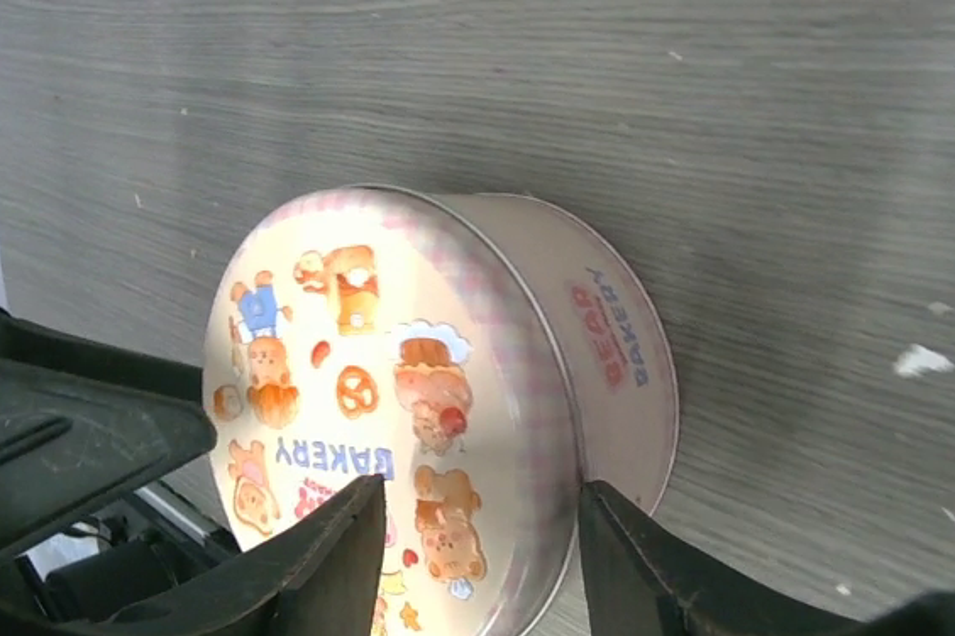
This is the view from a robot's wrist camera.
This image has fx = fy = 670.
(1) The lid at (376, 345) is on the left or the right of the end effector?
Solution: Left
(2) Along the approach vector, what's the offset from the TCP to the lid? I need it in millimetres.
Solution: Approximately 32 millimeters
